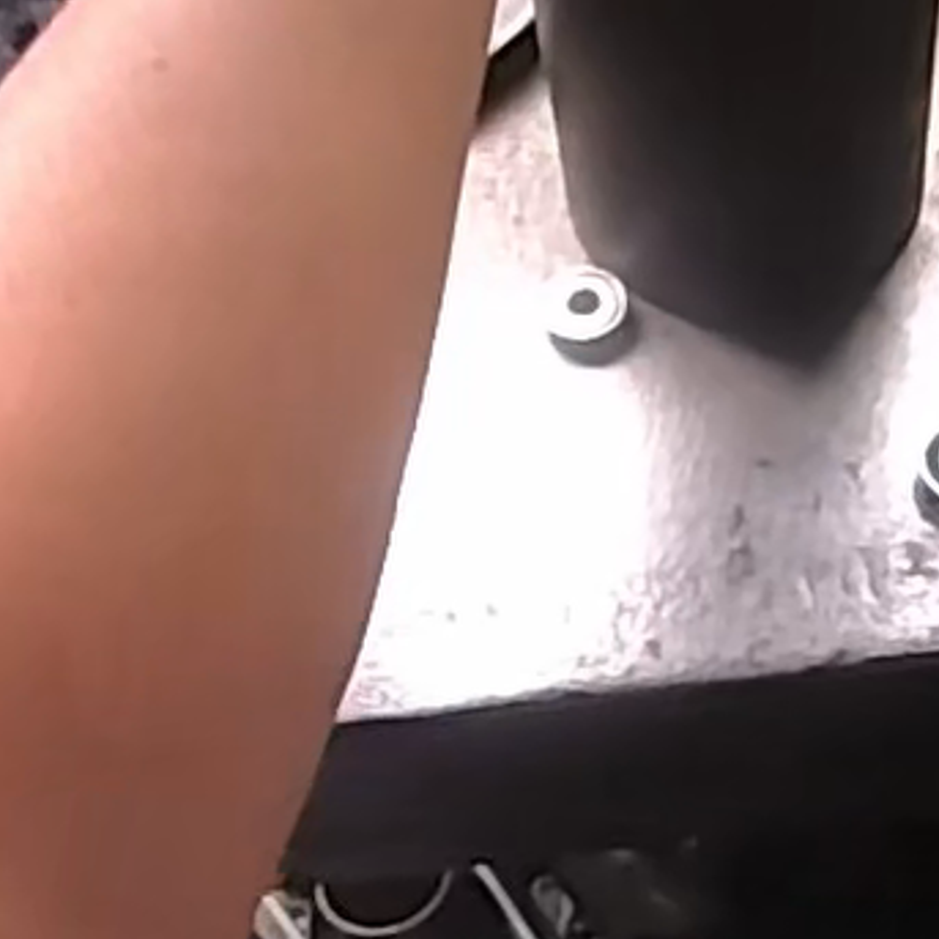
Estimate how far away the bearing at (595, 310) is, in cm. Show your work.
Opposite edges: (589, 266), (589, 367)
Actual span ≈ 3.6 cm
Span in pixels = 367 - 266 = 101 px
Focal length ≈ 1730 px
Distance from the camera = focal length × actual span / span in pixels = 1730 × 3.6 / 101 = 61.7 cm
